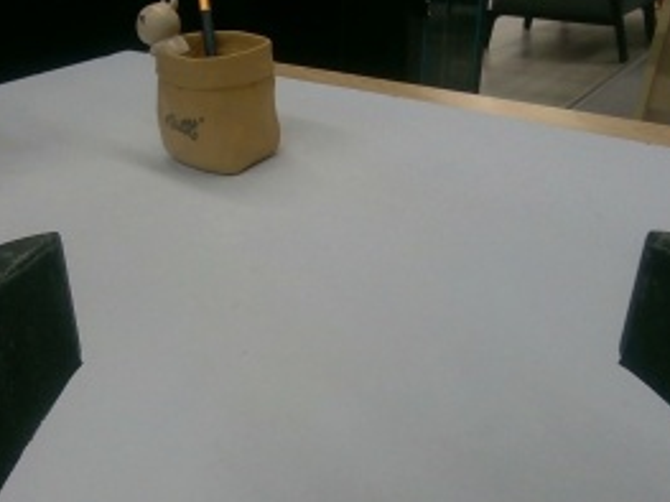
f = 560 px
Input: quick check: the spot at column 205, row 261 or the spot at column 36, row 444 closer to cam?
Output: The spot at column 36, row 444
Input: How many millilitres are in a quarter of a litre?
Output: 250 millilitres
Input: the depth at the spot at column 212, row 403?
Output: 8.0 inches
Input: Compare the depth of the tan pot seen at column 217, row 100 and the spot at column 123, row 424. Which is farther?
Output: The tan pot seen at column 217, row 100
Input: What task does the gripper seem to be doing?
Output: The open gripper may be about to reach for something on the table, but the exact task isn't clear.
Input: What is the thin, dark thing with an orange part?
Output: A pen, pencil or similar stick
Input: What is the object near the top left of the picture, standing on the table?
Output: It is a tan pot-like holder with a small figure on its rim.
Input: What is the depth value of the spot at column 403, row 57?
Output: 64.5 inches
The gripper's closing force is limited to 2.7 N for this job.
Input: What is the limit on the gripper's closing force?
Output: 2.7 N
